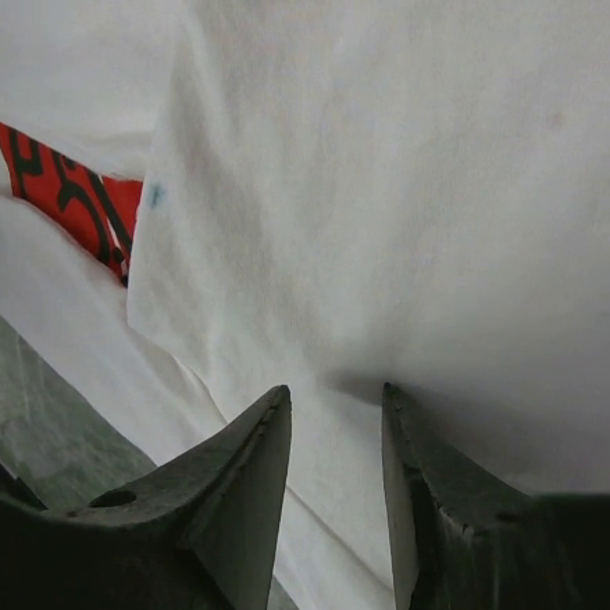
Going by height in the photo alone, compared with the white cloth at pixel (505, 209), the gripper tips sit lower.
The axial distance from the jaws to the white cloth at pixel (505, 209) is 0.3 in.
